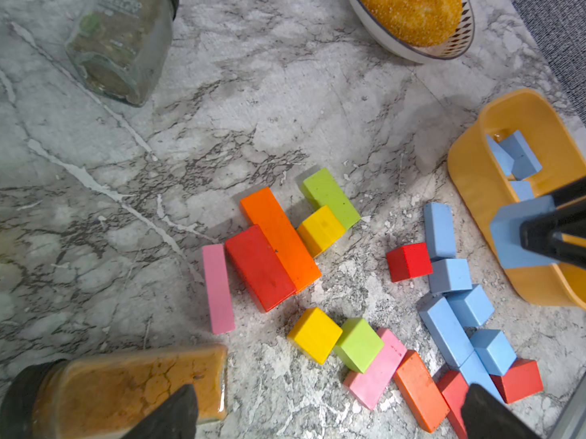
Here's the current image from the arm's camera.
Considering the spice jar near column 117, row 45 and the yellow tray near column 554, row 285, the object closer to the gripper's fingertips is the spice jar.
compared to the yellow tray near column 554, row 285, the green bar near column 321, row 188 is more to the left in this shot.
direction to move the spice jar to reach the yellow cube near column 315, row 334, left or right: right
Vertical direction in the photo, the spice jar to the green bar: down.
